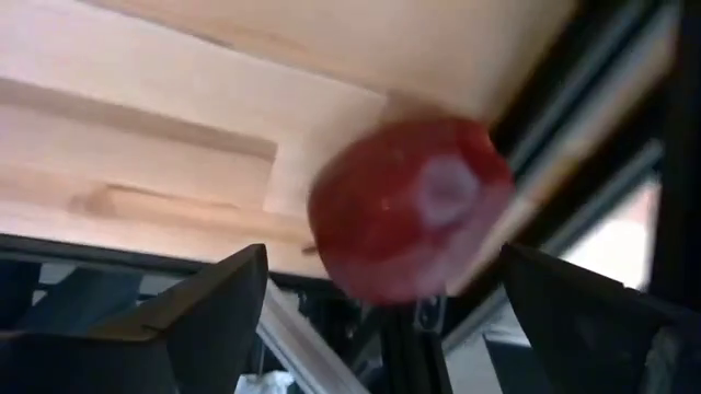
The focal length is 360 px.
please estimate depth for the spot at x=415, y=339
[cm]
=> ~19.7 centimetres
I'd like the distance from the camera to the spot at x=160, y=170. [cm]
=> ~16.5 centimetres
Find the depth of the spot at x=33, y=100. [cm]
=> ~13.6 centimetres
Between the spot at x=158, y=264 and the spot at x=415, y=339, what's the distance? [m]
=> ~0.157 metres
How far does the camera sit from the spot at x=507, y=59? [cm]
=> ~14.1 centimetres
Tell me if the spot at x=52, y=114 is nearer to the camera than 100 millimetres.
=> no
